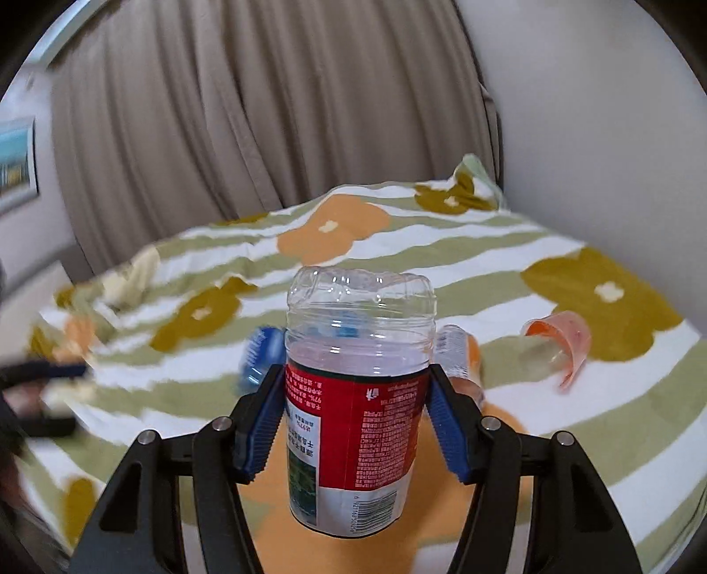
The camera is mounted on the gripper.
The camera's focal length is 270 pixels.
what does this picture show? a gripper holding a clear container with a red label over a flowery striped bed with a few other items on it.
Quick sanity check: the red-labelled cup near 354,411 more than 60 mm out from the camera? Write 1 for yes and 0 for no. 1
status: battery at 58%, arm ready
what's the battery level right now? 58%
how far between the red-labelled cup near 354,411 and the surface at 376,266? The distance of the red-labelled cup near 354,411 from the surface at 376,266 is about 437 mm.
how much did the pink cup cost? can't tell from the photo
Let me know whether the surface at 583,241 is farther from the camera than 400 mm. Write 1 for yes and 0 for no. 1
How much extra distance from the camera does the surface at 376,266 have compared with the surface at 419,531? The depth gap between the surface at 419,531 and the farther surface at 376,266 is 370 mm.
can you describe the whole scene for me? a black and blue gripper is holding a clear plastic container with a red label above a bed. the bed has a striped cover with big orange and mustard flowers, and a pink cup, a blue item and another container are lying on it. behind it are long grey-brown curtains and a plain pale wall.
